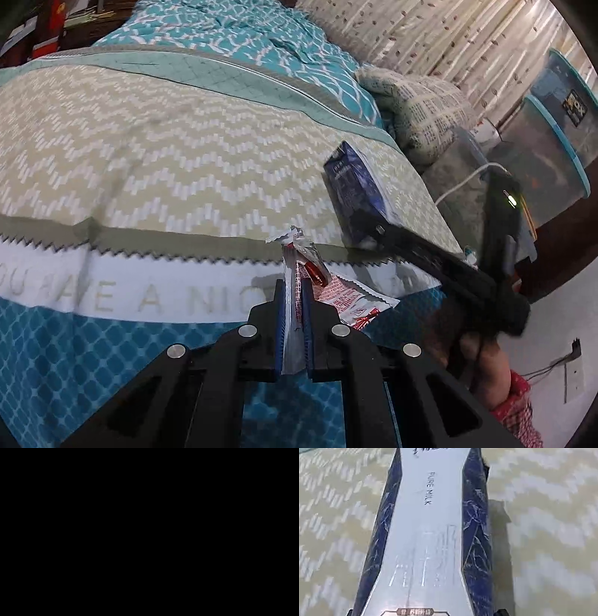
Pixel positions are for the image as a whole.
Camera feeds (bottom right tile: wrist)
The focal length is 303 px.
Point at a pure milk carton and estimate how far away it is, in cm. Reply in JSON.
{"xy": [427, 570], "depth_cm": 10.3}
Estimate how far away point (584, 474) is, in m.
0.174
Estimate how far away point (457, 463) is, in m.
0.136
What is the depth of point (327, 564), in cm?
19.5
